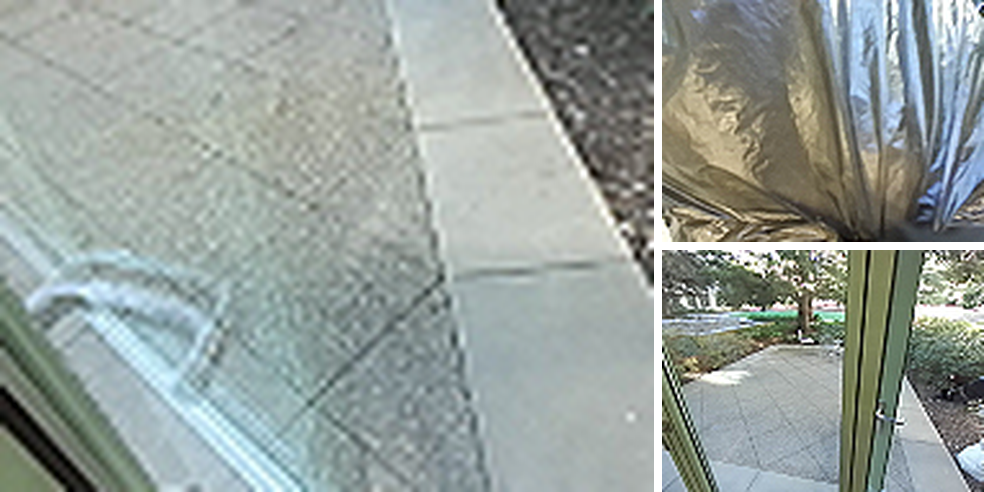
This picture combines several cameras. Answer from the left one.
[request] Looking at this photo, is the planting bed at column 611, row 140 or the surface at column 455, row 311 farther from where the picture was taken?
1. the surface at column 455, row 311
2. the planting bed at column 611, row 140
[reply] 2
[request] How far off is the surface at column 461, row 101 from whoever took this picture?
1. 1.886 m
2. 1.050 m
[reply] 1
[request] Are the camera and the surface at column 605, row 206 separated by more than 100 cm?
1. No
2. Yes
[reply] 2
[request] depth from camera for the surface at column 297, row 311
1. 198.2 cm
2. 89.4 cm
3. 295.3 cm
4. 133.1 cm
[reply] 4
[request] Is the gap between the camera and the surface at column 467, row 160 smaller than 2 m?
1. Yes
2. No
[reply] 1
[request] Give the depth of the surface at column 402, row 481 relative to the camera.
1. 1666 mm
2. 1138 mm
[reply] 2
